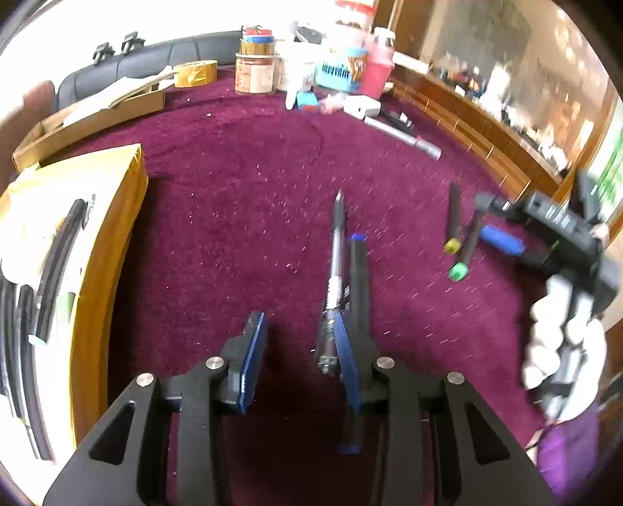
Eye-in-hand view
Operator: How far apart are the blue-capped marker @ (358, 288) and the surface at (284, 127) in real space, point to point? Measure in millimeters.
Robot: approx. 250 mm
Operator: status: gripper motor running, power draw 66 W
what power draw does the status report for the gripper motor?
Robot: it reports a power draw of 66 W.
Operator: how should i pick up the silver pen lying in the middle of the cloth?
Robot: grip it gently around the middle of its barrel and lift straight up so you don't knock the dark pen next to it.
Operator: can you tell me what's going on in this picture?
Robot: a black gripper with blue-edged fingers is over a maroon cloth-covered table with pens and markers on it, while a white-gloved hand holds another black gripper on the right and jars and containers sit at the back.
